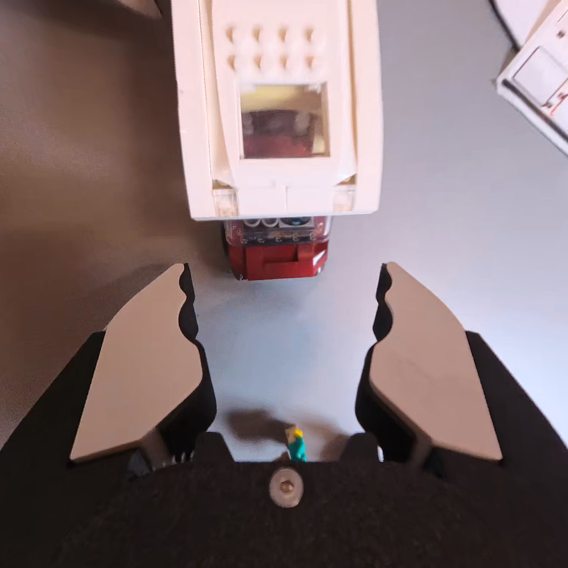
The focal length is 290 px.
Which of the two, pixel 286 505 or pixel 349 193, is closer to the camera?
pixel 286 505

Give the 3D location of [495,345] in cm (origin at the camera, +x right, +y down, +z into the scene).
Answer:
(14.2, 4.1, 19.5)

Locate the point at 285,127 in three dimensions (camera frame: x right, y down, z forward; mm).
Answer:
(0, -52, 96)

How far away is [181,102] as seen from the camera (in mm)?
90

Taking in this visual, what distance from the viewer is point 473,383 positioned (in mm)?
72

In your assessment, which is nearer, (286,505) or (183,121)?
(286,505)

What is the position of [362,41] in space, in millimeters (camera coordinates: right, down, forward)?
(25, -79, 94)

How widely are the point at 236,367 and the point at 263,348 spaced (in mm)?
20

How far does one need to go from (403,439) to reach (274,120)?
98mm

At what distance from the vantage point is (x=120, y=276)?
0.171m

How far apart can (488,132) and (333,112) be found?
154mm

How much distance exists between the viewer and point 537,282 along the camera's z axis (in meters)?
0.195

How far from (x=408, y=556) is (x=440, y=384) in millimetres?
38

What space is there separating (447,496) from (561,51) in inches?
10.47

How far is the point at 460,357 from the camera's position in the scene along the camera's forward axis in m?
0.078

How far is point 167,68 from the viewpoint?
167 millimetres

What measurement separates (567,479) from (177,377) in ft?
0.269

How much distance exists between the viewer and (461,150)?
0.607 ft

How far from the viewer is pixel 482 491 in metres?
0.053

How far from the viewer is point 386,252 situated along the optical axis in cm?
18.5
